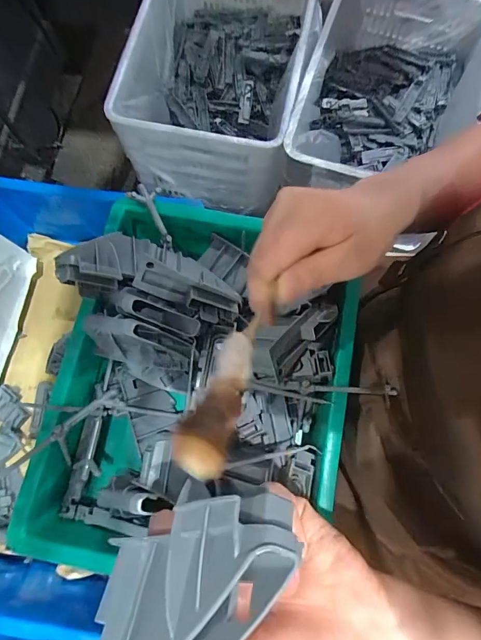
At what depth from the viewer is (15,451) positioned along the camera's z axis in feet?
2.688

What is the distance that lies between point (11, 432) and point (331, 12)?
114.3 cm

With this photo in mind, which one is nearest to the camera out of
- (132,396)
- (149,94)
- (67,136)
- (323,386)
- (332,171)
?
(323,386)

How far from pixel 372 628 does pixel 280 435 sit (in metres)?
0.185

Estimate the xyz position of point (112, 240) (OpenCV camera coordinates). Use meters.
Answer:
(-0.122, -0.077, 0.353)

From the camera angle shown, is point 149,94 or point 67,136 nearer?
point 149,94

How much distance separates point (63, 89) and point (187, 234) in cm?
103.3

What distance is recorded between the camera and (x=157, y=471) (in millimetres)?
330

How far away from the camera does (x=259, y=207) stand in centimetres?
85.7

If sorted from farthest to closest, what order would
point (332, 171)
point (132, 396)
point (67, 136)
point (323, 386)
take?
point (67, 136) → point (332, 171) → point (132, 396) → point (323, 386)

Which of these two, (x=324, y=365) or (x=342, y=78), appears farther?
(x=342, y=78)

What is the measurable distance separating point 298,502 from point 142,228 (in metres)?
0.327

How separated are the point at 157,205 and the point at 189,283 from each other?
0.099 meters

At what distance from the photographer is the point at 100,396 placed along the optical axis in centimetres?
35.6

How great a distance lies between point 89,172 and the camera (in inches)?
40.18

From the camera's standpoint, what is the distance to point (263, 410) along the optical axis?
349mm

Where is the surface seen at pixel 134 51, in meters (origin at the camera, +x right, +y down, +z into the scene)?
(-0.212, -0.538, 0.737)

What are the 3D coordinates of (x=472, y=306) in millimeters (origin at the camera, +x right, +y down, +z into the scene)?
(125, -7, 193)

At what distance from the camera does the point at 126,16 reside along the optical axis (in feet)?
2.888

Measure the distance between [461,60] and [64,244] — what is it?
1.045m

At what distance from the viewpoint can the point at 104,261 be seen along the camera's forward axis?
33.3 cm

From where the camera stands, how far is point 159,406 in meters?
0.386

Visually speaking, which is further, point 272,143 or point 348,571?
point 272,143
